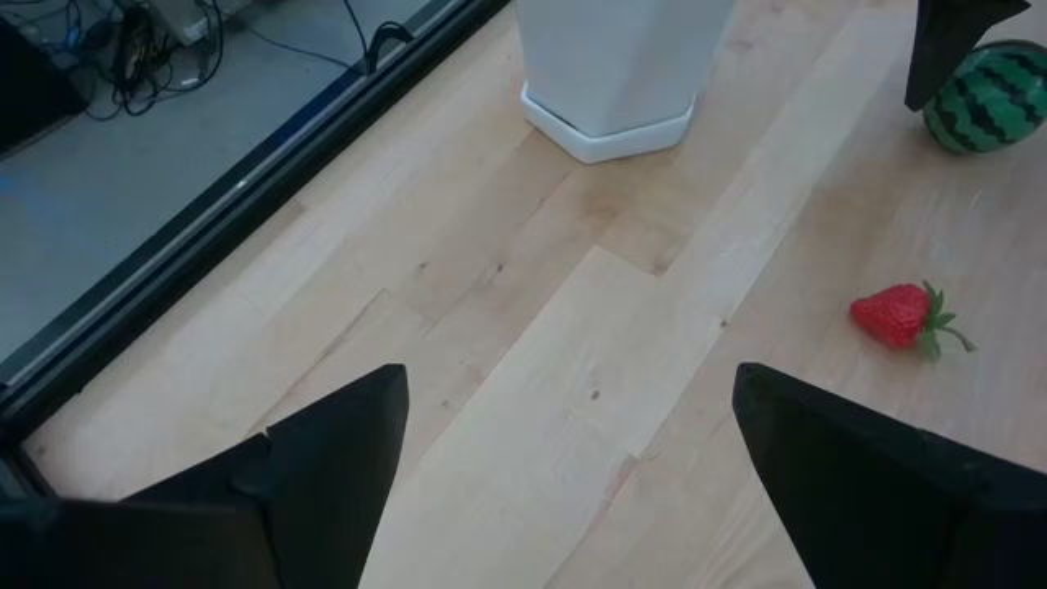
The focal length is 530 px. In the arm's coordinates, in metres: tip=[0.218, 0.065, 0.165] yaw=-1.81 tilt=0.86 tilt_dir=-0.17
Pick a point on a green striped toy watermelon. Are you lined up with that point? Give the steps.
Green striped toy watermelon: pixel (987, 108)
Where the gripper would land if lowered vertically: (578, 512)
Error right in the picture ≈ 0.249 m
Error up in the picture ≈ 0.211 m
Picture right, in the arm's axes = (cos(yaw), sin(yaw)) = (cos(-1.81), sin(-1.81)) = (-0.237, -0.972)
Picture up, in the arm's axes = (-sin(yaw), cos(yaw)) = (0.972, -0.237)
Move = error right · picture right + error up · picture up = 0.249 · (-0.237, -0.972) + 0.211 · (0.972, -0.237) = (0.146, -0.292) m
Target = tip + move = (0.218, 0.065) + (0.146, -0.292) = (0.364, -0.227) m
Length of the move = √(0.146² + (-0.292)²) = 0.326 m
Lined up (within 0.02 m)? 0.326 ≥ 0.02, so no
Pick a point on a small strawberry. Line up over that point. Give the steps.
Small strawberry: pixel (900, 316)
Where the gripper would land if lowered vertically: (578, 512)
Error right in the picture ≈ 0.171 m
Error up in the picture ≈ 0.089 m
Picture right, in the arm's axes = (cos(yaw), sin(yaw)) = (cos(-1.81), sin(-1.81)) = (-0.237, -0.972)
Picture up, in the arm's axes = (-sin(yaw), cos(yaw)) = (0.972, -0.237)
Move = error right · picture right + error up · picture up = 0.171 · (-0.237, -0.972) + 0.089 · (0.972, -0.237) = (0.046, -0.187) m
Target = tip + move = (0.218, 0.065) + (0.046, -0.187) = (0.264, -0.122) m
Length of the move = √(0.046² + (-0.187)²) = 0.193 m
Lined up before the move (within 0.02 m)? 0.193 ≥ 0.02, so no
